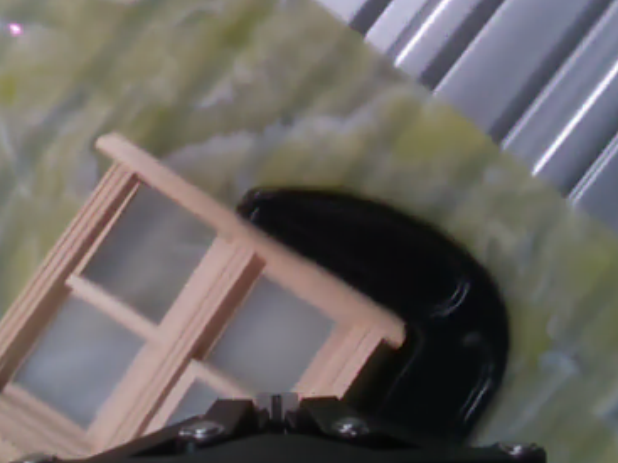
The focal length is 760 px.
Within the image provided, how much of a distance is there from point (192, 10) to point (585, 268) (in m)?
0.210

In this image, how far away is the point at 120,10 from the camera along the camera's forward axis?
327mm

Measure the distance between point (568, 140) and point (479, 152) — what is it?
1.62 inches

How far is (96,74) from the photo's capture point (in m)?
0.328

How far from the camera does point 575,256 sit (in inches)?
13.74

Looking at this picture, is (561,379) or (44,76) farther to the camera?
(561,379)

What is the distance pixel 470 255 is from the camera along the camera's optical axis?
0.344m

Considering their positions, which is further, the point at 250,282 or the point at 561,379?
the point at 561,379

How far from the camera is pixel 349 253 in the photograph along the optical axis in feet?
1.049

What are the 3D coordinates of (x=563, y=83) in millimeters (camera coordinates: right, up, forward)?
(115, 67, 344)

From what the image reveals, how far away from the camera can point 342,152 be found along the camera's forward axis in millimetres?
338

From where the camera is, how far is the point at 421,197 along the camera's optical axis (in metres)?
0.342

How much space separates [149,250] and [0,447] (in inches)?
3.92

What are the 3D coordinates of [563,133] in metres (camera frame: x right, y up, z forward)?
(0.115, 0.044, 0.346)

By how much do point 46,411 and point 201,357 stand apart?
0.071m

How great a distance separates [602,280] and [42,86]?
26.4 cm

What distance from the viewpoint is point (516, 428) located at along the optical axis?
13.82 inches

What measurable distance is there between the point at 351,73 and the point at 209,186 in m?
0.080

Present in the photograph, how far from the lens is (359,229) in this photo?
32.0 cm

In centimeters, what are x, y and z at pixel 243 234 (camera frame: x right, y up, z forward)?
(-2.7, -0.1, 31.2)
